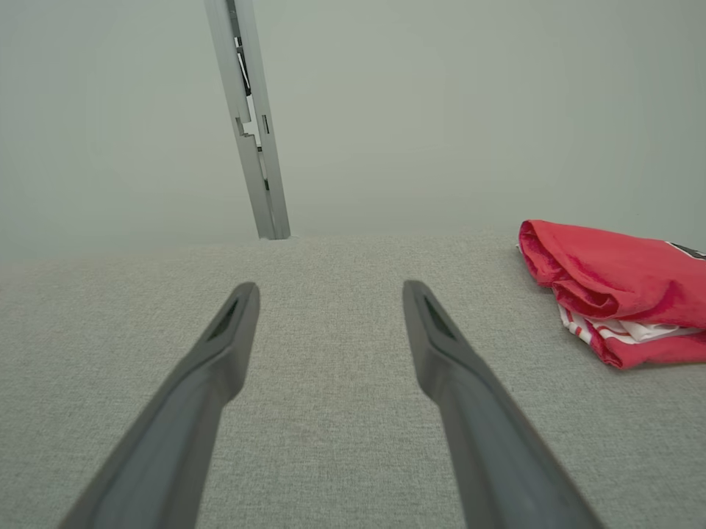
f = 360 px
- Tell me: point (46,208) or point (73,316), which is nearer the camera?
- point (73,316)
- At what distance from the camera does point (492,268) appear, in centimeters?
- 39.3 cm
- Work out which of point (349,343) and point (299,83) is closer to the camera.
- point (349,343)
